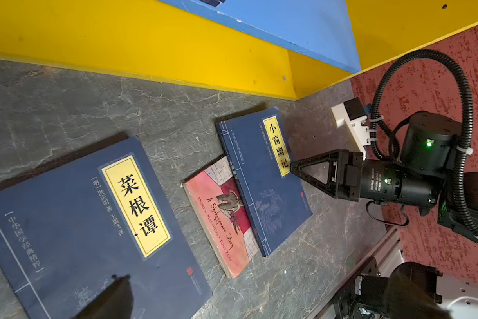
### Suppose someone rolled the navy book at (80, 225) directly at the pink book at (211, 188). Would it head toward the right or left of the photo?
right

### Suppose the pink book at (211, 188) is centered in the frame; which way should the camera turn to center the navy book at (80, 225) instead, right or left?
left

